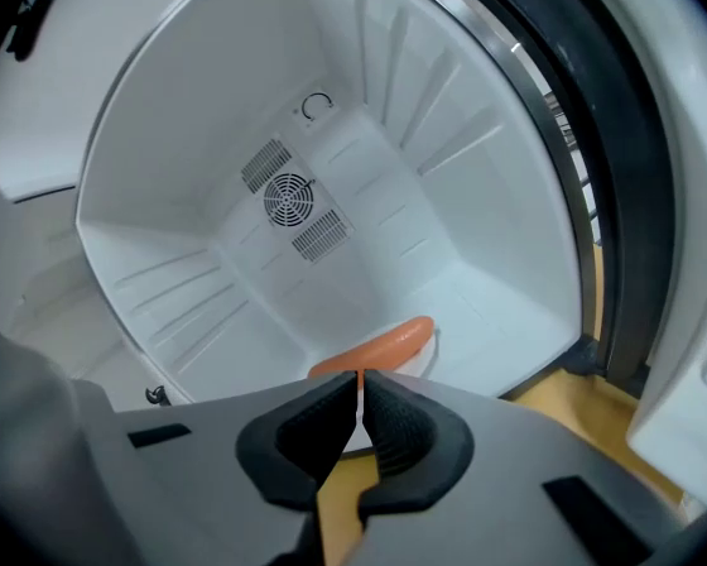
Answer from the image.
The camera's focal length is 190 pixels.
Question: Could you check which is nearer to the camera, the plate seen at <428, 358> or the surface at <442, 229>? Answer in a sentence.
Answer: Comparing the plate seen at <428, 358> with the surface at <442, 229>, the nearer to the camera is the plate seen at <428, 358>.

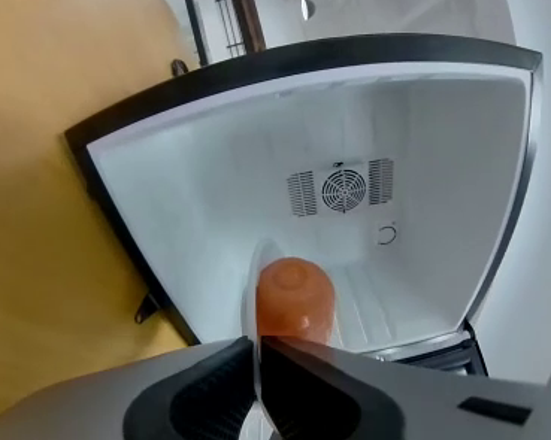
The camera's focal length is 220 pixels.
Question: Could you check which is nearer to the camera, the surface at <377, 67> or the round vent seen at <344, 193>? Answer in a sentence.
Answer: Comparing the surface at <377, 67> with the round vent seen at <344, 193>, the nearer to the camera is the surface at <377, 67>.

